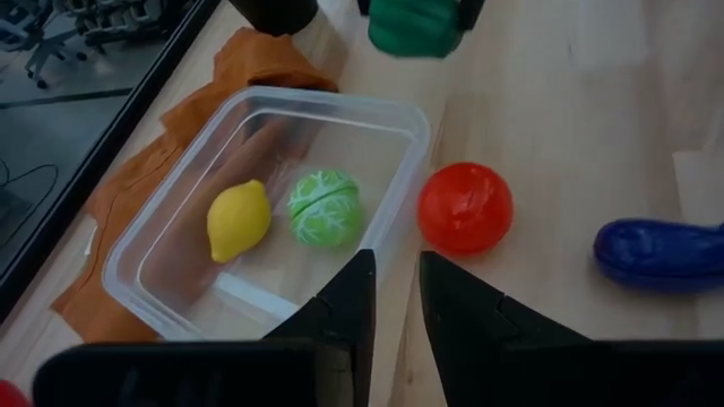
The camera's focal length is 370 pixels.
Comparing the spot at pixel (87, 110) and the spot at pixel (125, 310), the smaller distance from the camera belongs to the spot at pixel (125, 310).
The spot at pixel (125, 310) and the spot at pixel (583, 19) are 16.4 inches apart.
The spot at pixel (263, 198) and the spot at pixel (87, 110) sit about 120.2 inches from each other.
